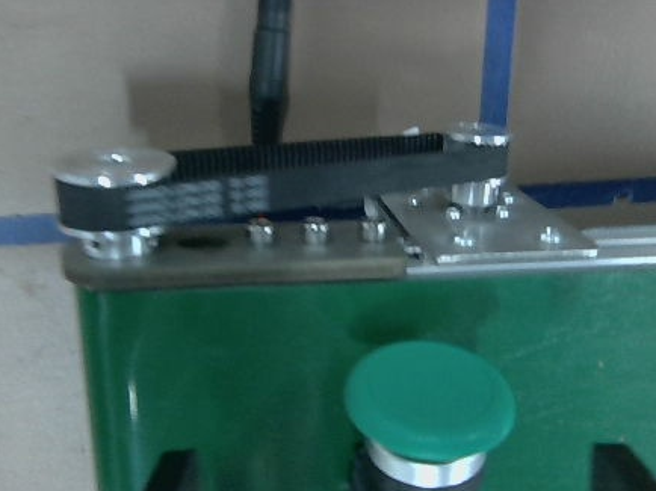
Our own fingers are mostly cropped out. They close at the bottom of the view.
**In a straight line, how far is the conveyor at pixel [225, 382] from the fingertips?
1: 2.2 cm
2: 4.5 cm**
2: 4.5 cm

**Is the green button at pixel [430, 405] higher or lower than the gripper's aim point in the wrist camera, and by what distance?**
Up by 1.4 cm

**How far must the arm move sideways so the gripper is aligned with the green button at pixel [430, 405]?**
Right by 0.9 cm

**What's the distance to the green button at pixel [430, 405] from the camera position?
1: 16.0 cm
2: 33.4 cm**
1: 16.0 cm

